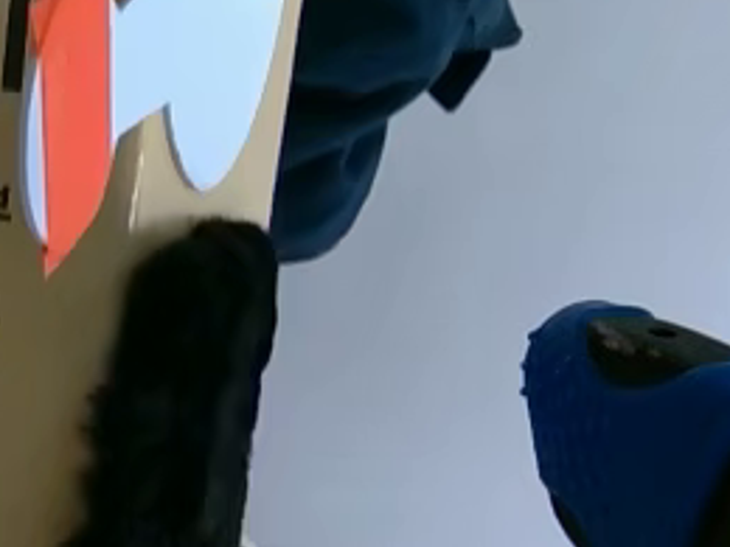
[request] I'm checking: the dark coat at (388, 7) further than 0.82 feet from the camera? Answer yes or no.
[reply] yes
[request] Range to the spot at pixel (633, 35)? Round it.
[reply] about 4 feet
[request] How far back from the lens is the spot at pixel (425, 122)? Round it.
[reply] about 4 feet
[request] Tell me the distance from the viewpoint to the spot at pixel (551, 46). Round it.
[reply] about 4 feet
